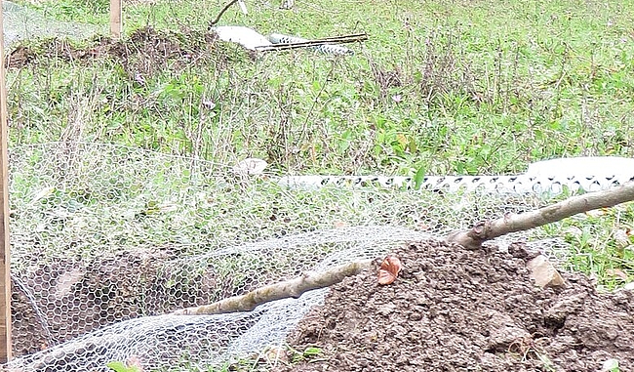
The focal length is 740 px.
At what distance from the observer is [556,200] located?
300 centimetres

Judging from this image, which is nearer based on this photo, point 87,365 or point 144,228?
point 87,365

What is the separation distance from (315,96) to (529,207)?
9.14 feet

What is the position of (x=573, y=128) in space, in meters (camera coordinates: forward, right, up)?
(4.81, 1.63, 0.37)

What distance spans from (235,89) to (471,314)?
11.7ft

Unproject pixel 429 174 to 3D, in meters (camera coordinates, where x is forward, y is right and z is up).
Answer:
(4.02, 0.60, 0.06)

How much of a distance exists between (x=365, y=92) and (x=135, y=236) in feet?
10.2

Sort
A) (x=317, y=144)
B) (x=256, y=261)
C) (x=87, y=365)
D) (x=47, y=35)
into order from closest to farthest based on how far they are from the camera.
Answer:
(x=87, y=365), (x=256, y=261), (x=317, y=144), (x=47, y=35)

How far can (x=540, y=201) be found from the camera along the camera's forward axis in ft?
9.83

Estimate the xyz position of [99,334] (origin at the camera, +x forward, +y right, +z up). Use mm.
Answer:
(2196, -649, -441)

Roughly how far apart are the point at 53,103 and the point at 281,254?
3.03 meters

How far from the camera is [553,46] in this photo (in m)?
7.87

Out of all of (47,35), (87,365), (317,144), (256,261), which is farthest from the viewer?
(47,35)

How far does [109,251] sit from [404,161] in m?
1.97

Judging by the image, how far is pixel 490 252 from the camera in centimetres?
201

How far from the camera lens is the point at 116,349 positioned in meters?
2.03

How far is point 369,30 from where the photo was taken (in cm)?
912

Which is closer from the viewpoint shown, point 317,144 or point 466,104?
point 317,144

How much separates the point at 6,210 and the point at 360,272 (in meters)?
0.96

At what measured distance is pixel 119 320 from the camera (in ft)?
8.62

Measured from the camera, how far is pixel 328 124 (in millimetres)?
4744

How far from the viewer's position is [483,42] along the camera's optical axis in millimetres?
8218
